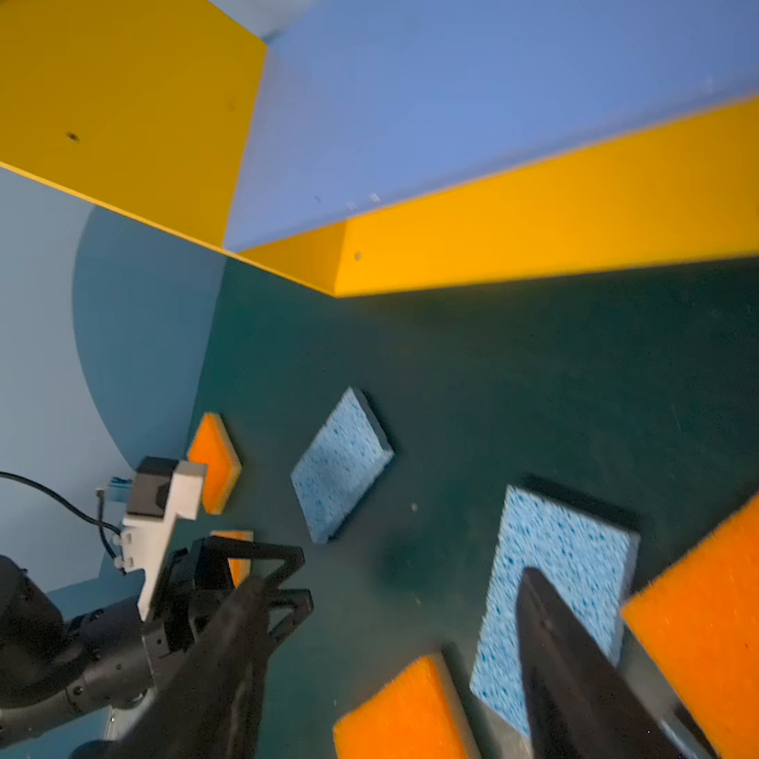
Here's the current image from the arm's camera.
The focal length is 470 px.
Q1. If someone dragged the light blue sponge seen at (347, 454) to the blue board seen at (468, 60), would that drag bring the object closer to the camera or farther from it?
A1. Closer.

Q2. Answer down or up: on screen, which way is the light blue sponge from the blue board seen at (468, 60)?
A2. Down.

Q3. Quick check: is the light blue sponge left or right of the hand in the frame?
A3. Left.

Q4. Taking the light blue sponge as the fixed target, in which direction, right or left, must the blue board seen at (468, 60) travel within the frame?
A4. Left.

